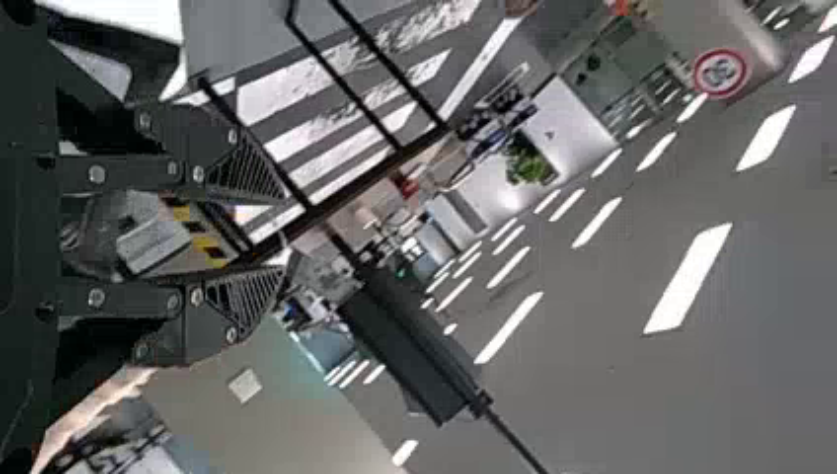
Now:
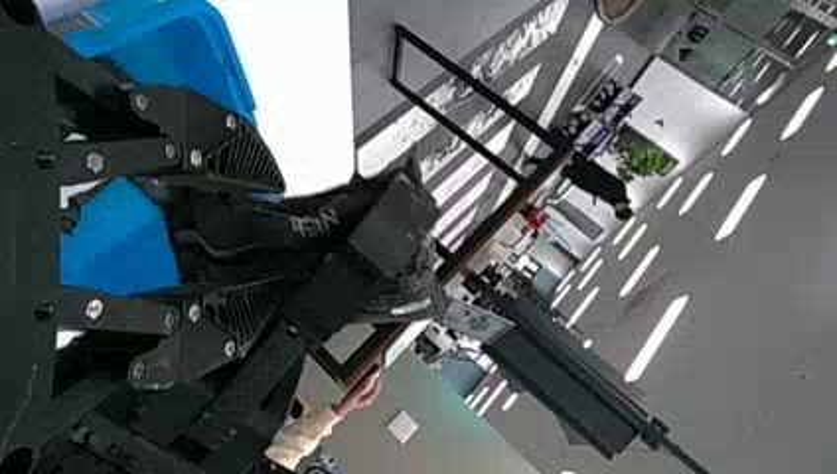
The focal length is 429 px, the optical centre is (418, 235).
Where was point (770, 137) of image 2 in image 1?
[631, 167]
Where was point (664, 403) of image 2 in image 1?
[501, 387]
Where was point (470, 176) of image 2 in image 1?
[365, 147]
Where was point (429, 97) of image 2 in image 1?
[327, 51]
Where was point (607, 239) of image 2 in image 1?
[487, 235]
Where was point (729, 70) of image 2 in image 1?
[611, 102]
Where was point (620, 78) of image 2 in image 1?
[524, 85]
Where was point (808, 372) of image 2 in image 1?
[615, 363]
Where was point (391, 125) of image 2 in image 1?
[282, 70]
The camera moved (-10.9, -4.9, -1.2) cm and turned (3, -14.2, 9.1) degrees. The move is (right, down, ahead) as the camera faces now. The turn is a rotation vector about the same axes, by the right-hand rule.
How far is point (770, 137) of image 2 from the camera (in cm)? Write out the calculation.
In image 1: (631, 167)
Lens distortion: small
With the camera's turn undone = (631, 167) rotated by (-3, 14.2, -9.1) degrees = (767, 133)
Disparity in y = 133 - 137 = -4 px, too small to triangulate
Depth: about 656.6 cm
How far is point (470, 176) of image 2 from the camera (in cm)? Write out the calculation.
In image 1: (365, 147)
Lens distortion: small
With the camera's turn undone = (365, 147) rotated by (-3, 14.2, -9.1) degrees = (460, 171)
Disparity in x = 460 - 470 = -10 px
Pixels from centre = 460 - 418 = 42 px
Depth = (focal length * move right - pixels from centre * move ahead) / disparity = (429 * (-10.9) - 42 * (-1.2)) / (-10) = (-4676.1 - (-50.4)) / (-10) = -4625.7 / (-10) = 462.6 cm
